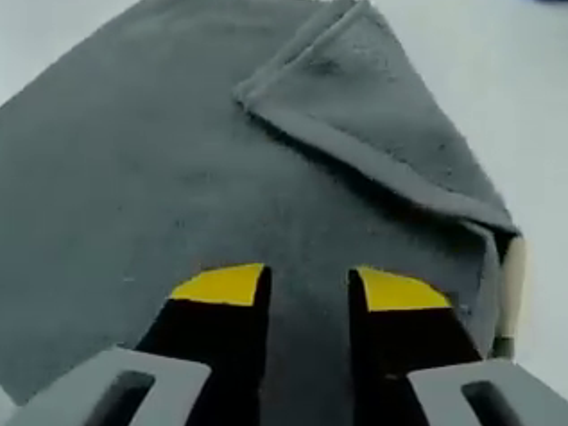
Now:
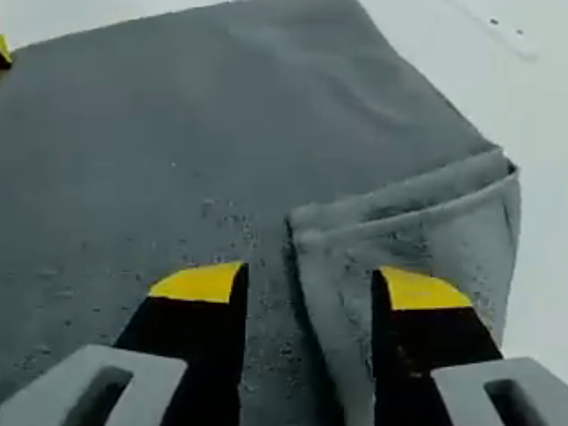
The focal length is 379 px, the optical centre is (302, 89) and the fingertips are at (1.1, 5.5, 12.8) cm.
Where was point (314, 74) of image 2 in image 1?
[202, 27]
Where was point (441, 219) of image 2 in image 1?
[329, 41]
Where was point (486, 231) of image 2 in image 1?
[366, 34]
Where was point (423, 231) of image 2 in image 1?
[323, 54]
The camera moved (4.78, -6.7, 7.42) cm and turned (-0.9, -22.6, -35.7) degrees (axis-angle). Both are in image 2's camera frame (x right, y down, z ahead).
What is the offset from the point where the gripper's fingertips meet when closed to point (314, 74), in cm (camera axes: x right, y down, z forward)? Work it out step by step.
In image 1: (202, 27)
Lens distortion: too large to triangulate
Depth by eye ≈ 23.7 cm
Right of the camera = (x - centre x) * depth / focal length = (314 - 302) * 23.7 / 379 = 0.8 cm
Down from the camera = (y - centre y) * depth / focal length = (74 - 89) * 23.7 / 379 = -0.9 cm
Offset = (right, down, depth) - fingertips = (0.8, -0.9, 23.7) - (1.1, 5.5, 12.8) = (-0.3, -6.4, 10.9) cm
Would the fingertips close on that exact spot? no
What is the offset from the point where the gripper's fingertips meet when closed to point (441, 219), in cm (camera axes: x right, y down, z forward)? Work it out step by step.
In image 1: (329, 41)
Lens distortion: too large to triangulate
Depth by eye ≈ 16.6 cm
Right of the camera ≈ 6.7 cm
Down from the camera ≈ 6.2 cm
Offset = (right, down, depth) - fingertips = (6.7, 6.2, 16.6) - (1.1, 5.5, 12.8) = (5.6, 0.7, 3.8) cm
Would the fingertips close on that exact spot? no
